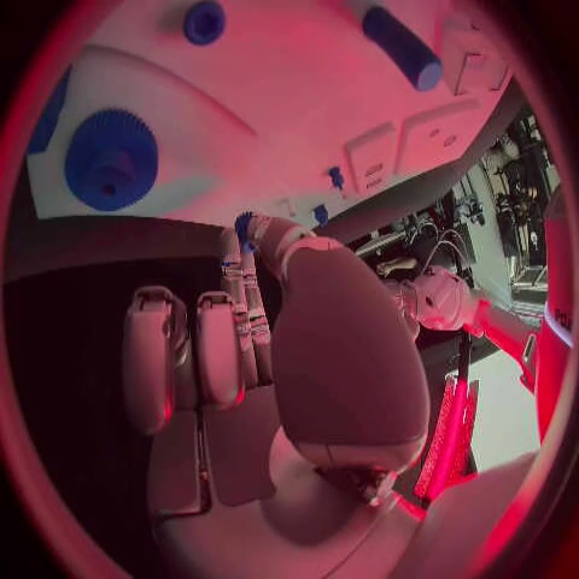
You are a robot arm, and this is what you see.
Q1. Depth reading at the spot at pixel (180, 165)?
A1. approx. 9.2 cm

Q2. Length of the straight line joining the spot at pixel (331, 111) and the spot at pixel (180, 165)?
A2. approx. 11.4 cm

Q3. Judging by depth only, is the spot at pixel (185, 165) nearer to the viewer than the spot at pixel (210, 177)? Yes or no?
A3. yes

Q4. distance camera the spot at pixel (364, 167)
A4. approx. 16.0 cm

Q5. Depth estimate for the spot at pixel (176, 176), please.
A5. approx. 9.9 cm

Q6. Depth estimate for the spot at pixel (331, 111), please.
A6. approx. 8.8 cm

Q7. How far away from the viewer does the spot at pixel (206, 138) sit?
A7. approx. 8.2 cm

